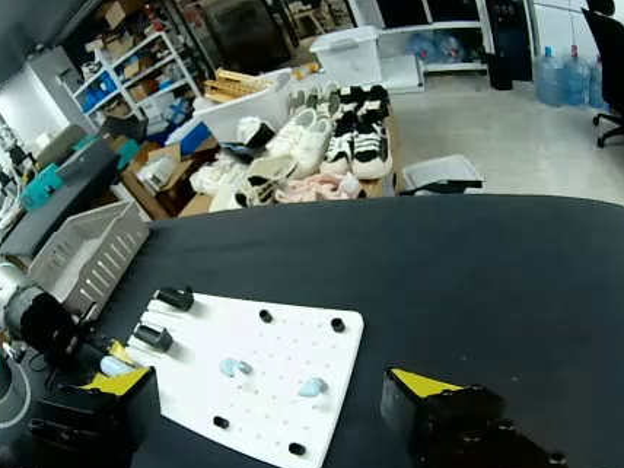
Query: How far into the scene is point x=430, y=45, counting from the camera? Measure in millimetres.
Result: approximately 2372 mm
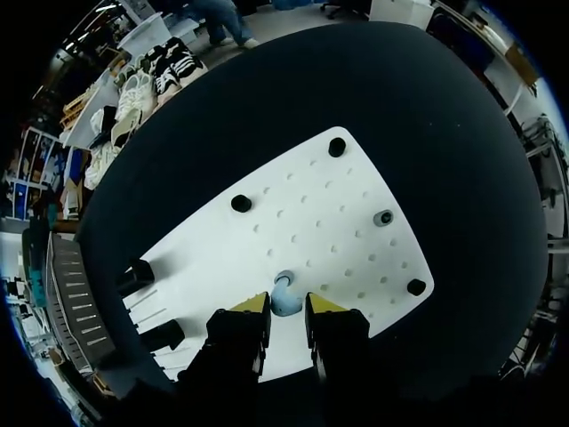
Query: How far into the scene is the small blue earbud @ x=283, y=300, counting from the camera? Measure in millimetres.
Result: approximately 88 mm
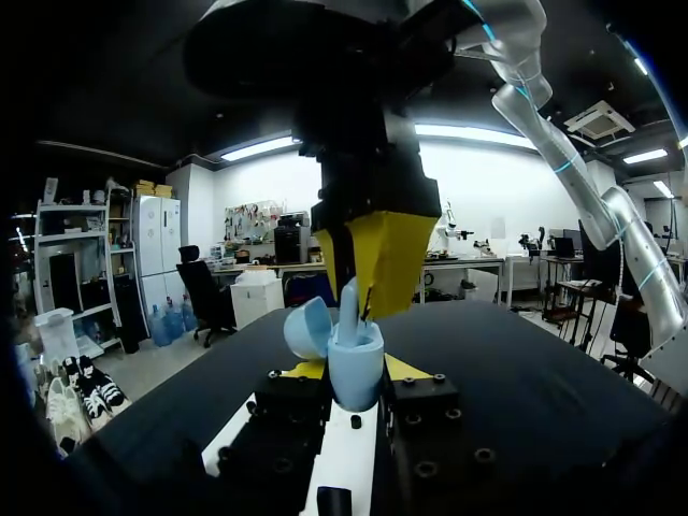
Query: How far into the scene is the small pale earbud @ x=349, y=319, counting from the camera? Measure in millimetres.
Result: approximately 87 mm
